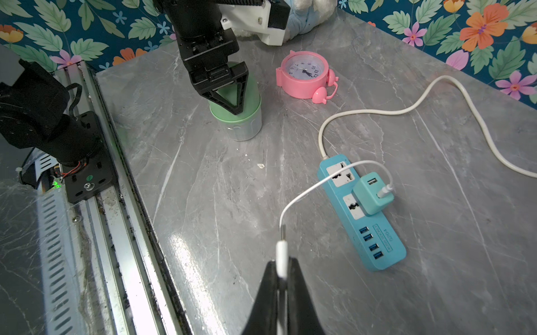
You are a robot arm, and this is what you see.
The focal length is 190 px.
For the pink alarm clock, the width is fourteen centimetres.
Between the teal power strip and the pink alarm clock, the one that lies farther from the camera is the pink alarm clock.
